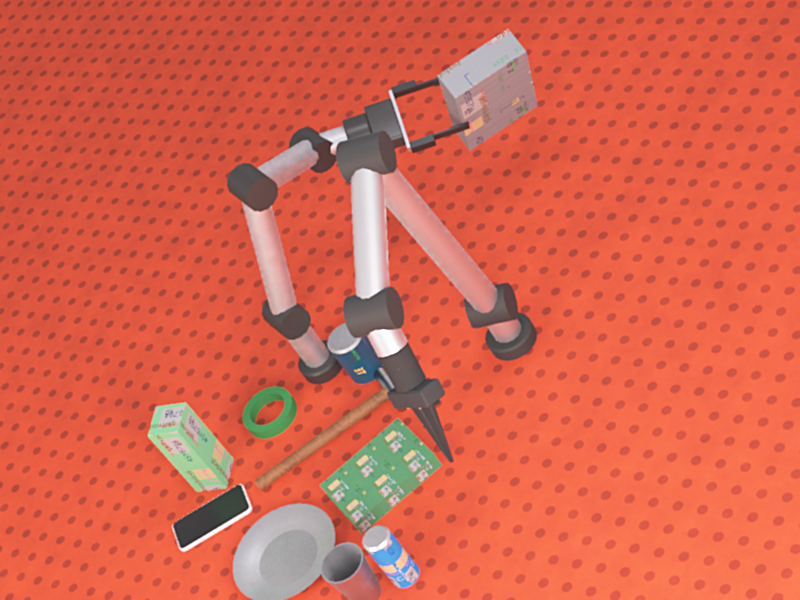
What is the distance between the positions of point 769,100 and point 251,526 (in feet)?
4.246

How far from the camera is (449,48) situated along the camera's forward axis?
472.0cm

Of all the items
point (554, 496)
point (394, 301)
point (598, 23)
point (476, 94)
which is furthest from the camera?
point (598, 23)

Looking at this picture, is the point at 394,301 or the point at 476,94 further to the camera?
the point at 476,94

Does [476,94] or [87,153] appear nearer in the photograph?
[476,94]

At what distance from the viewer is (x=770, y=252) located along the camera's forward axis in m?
3.962

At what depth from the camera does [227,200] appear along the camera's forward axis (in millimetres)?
4723

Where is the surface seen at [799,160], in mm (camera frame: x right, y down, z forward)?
(752, -262, 4072)

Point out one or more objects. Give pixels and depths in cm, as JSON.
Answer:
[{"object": "hammer", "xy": [329, 432], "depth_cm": 412.3}, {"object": "can", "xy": [391, 556], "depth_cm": 376.9}]

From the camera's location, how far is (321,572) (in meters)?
3.805

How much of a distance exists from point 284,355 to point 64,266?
0.729 m

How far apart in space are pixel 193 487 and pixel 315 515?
1.008 feet

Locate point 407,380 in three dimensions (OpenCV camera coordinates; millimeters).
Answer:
(12, 134, 3594)

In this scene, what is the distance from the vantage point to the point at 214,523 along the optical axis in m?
4.126

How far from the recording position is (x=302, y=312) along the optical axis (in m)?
4.127

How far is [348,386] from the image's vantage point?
4.212m

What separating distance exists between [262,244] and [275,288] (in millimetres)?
104

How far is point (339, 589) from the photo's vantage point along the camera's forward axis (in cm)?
380.1
